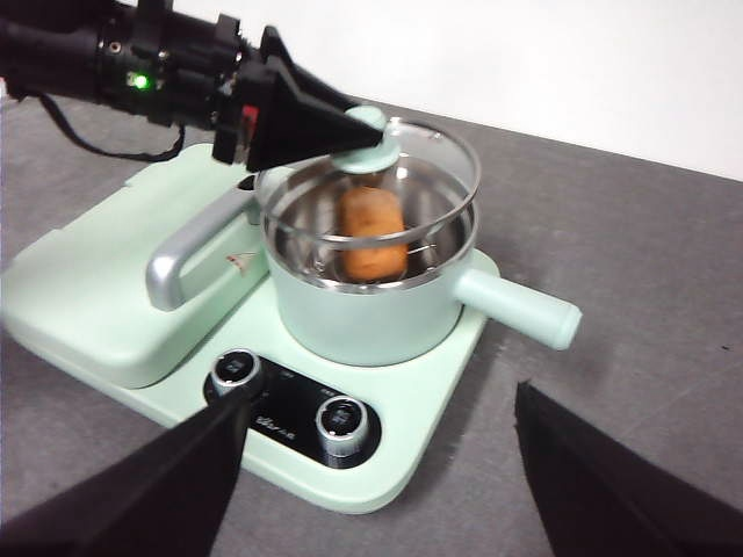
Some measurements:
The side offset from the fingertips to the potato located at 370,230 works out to 0.7 cm left.
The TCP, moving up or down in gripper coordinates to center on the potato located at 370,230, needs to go 3.1 cm down.
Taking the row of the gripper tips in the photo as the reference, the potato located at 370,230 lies above it.
